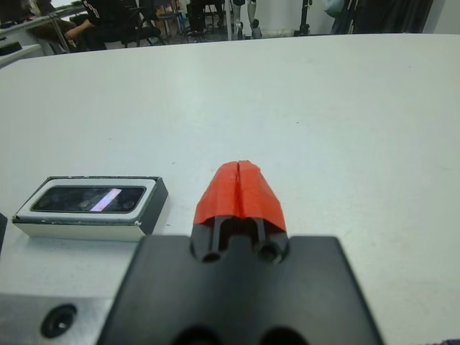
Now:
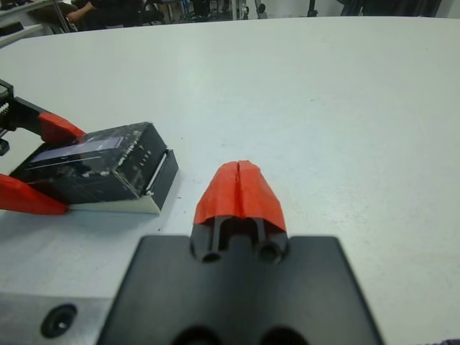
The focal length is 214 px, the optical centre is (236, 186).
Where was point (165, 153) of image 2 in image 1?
[154, 181]
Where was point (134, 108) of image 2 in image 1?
[127, 132]
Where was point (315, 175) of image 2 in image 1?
[300, 200]
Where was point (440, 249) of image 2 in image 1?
[420, 275]
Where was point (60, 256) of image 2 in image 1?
[51, 287]
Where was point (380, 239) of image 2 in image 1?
[362, 266]
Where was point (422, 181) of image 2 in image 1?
[404, 205]
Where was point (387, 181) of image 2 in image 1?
[369, 205]
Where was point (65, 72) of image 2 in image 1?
[61, 95]
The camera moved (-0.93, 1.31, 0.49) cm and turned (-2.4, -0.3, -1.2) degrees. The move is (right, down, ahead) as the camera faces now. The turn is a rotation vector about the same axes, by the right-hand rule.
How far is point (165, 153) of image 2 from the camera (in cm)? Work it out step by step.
Match in image 1: (154, 181)
Lens distortion: small
Corrected for the turn = (154, 181) rotated by (2.4, 0.3, 1.2) degrees = (155, 170)
Disparity in y = 170 - 153 = 17 px
Pixels from centre = 170 - 186 = -16 px
Depth = (focal length * move down - pixels from centre * move ahead) / disparity = (214 * 1.31 - (-16) * 0.49) / 17 = (280.34 - (-7.84)) / 17 = 288.18 / 17 = 17.0 cm
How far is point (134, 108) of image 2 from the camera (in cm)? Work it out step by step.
Match in image 1: (127, 132)
Lens distortion: small
Corrected for the turn = (127, 132) rotated by (2.4, 0.3, 1.2) degrees = (128, 120)
Disparity in y = 120 - 108 = 12 px
Pixels from centre = 120 - 186 = -66 px
Depth = (focal length * move down - pixels from centre * move ahead) / disparity = (214 * 1.31 - (-66) * 0.49) / 12 = (280.34 - (-32.34)) / 12 = 312.68 / 12 = 26.1 cm
